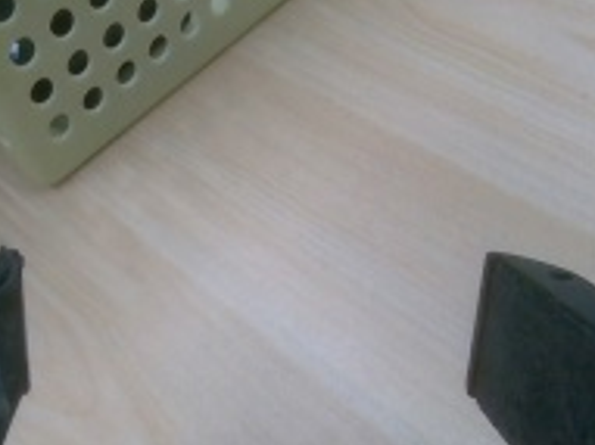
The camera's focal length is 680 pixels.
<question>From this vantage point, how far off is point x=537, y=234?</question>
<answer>Estimated at 20.1 cm.</answer>
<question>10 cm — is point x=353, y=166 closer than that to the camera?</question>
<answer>no</answer>
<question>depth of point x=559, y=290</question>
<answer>Depth: 9.0 cm.</answer>
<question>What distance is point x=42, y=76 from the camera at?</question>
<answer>That's 19.6 cm.</answer>
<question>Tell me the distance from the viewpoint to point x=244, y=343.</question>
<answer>About 18.8 cm.</answer>
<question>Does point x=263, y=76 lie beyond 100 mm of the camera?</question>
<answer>yes</answer>
